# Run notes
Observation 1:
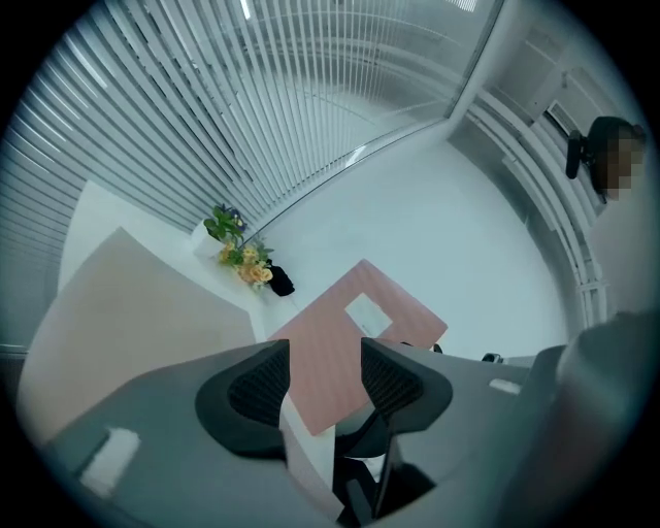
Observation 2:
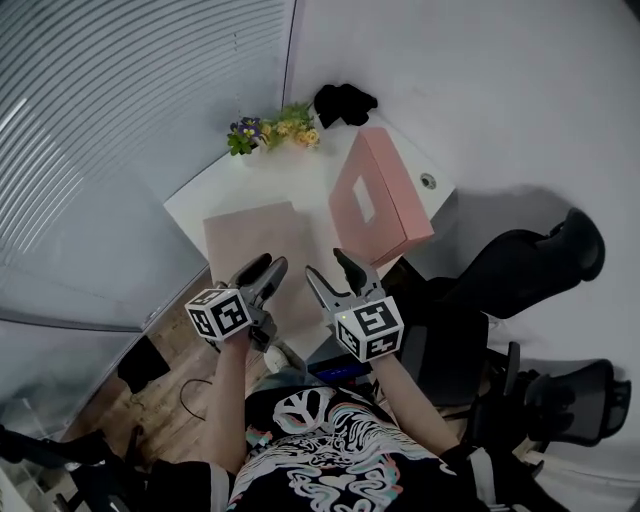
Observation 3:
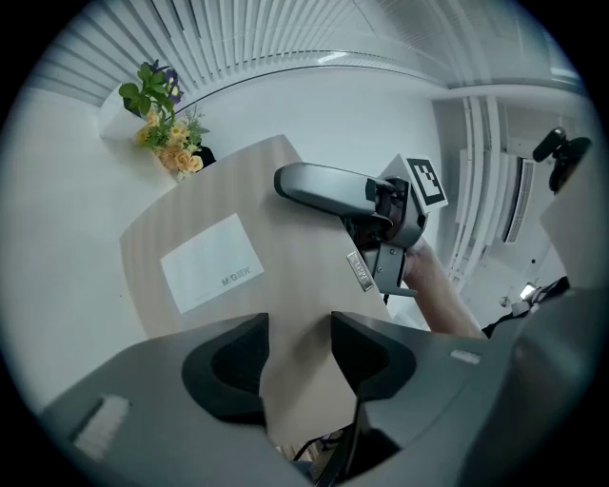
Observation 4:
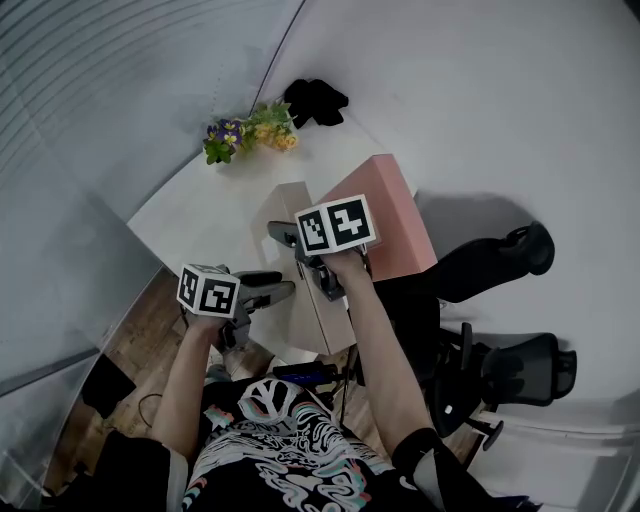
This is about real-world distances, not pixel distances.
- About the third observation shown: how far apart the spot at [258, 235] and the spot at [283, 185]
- around 4.6 cm
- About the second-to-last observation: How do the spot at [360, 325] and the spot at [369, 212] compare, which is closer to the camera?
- the spot at [360, 325]
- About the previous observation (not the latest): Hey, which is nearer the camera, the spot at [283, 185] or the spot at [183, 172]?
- the spot at [283, 185]
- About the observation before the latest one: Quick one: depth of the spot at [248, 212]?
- around 11.9 cm
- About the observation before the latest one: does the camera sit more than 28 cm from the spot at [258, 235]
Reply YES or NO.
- NO
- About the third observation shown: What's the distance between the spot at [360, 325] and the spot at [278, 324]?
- around 6.3 cm
